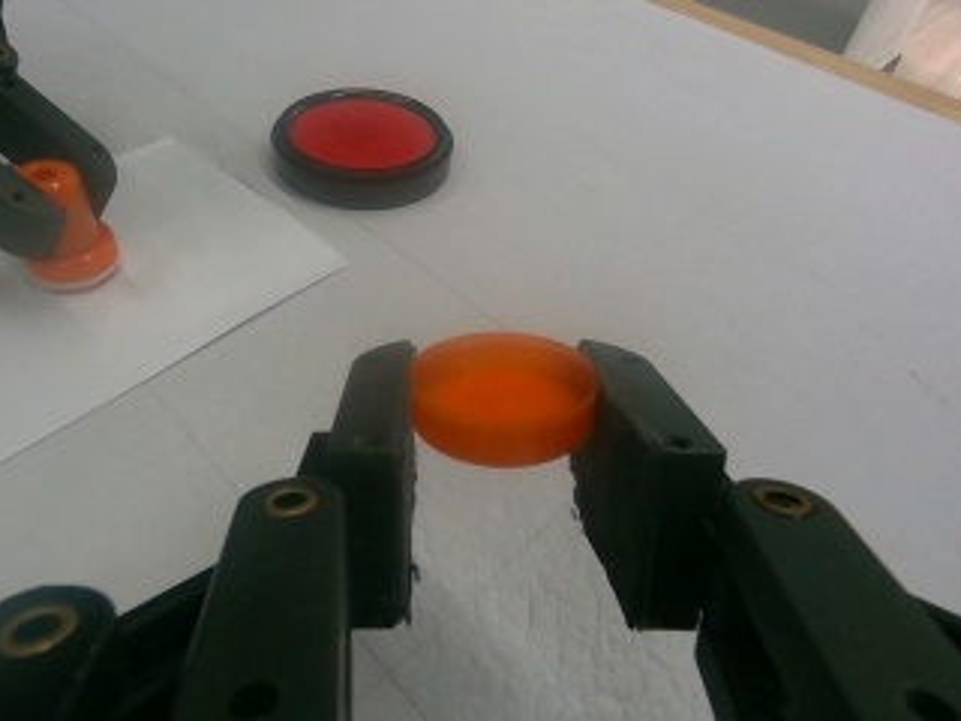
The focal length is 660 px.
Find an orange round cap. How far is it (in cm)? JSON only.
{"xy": [82, 262], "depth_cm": 18.9}
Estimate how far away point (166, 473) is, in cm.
15.7
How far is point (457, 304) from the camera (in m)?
0.205
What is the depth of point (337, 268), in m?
0.212
